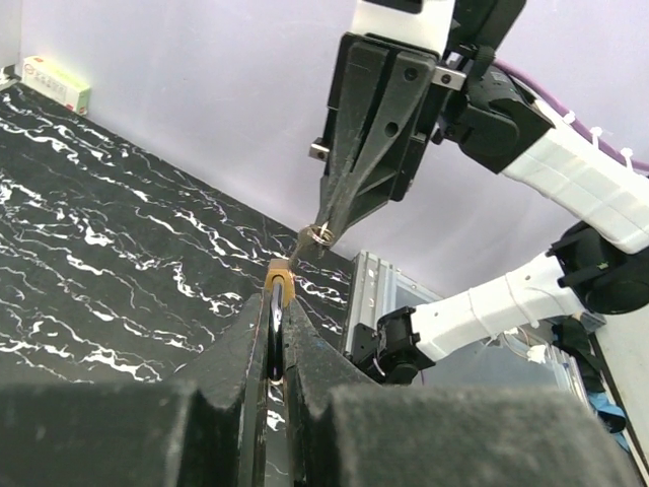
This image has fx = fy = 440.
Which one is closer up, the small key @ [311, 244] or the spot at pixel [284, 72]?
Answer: the small key @ [311, 244]
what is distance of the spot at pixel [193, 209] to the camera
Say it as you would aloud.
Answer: seventy-five centimetres
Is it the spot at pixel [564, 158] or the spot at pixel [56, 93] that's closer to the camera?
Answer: the spot at pixel [564, 158]
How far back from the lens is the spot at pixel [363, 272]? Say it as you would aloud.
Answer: eighty-seven centimetres
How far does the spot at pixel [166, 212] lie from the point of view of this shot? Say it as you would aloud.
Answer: seventy-two centimetres
